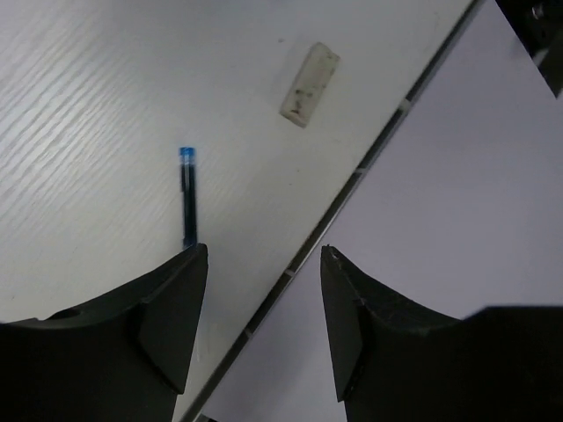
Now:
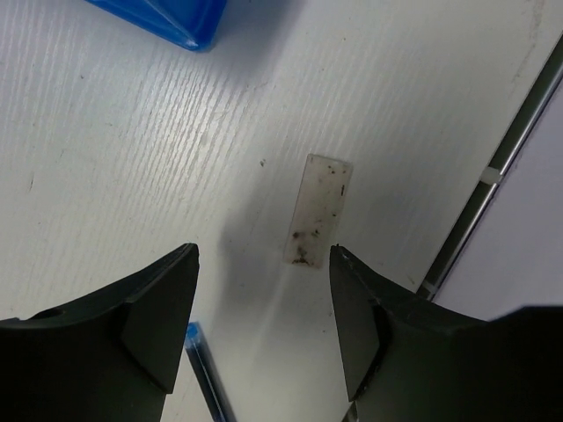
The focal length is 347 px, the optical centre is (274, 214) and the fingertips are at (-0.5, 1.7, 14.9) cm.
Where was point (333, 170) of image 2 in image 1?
[330, 56]
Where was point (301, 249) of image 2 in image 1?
[298, 103]
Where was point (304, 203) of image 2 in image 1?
[308, 71]
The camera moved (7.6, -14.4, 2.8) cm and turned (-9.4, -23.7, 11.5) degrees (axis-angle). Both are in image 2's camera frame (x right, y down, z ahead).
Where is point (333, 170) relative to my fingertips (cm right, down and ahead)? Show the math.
Same point in image 1: (330, 56)
Lens distortion: small
With the camera's turn undone = (330, 56) rotated by (9.4, 23.7, -11.5) degrees = (461, -80)
Parallax in y = -80 - 170 = -250 px
Pixels from centre = -80 - 214 = -294 px
Depth = (focal length * move down - pixels from centre * move ahead) / parallax = (347 * (-14.4) - (-294) * 2.8) / (-250) = (-4996.8 - (-823.2)) / (-250) = -4173.6 / (-250) = 16.7 cm
Right of the camera = (x - centre x) * depth / focal length = (333 - 274) * 16.7 / 347 = 2.8 cm
Down from the camera = (y - centre y) * depth / focal length = (170 - 214) * 16.7 / 347 = -2.1 cm
From the fingertips = (right, down, depth) - fingertips = (2.8, -2.1, 16.7) - (-0.5, 1.7, 14.9) = (3.3, -3.8, 1.8) cm
Would closing now pinch that exact spot? no
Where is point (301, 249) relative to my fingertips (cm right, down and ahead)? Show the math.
Same point in image 1: (298, 103)
Lens distortion: small
With the camera's turn undone = (298, 103) rotated by (9.4, 23.7, -11.5) degrees = (428, -1)
Parallax in y = -1 - 249 = -250 px
Pixels from centre = -1 - 214 = -215 px
Depth = (focal length * move down - pixels from centre * move ahead) / parallax = (347 * (-14.4) - (-215) * 2.8) / (-250) = (-4996.8 - (-602)) / (-250) = -4394.8 / (-250) = 17.6 cm
Right of the camera = (x - centre x) * depth / focal length = (301 - 274) * 17.6 / 347 = 1.4 cm
Down from the camera = (y - centre y) * depth / focal length = (249 - 214) * 17.6 / 347 = 1.8 cm
From the fingertips = (right, down, depth) - fingertips = (1.4, 1.8, 17.6) - (-0.5, 1.7, 14.9) = (1.9, 0.1, 2.7) cm
Would closing now pinch that exact spot? no
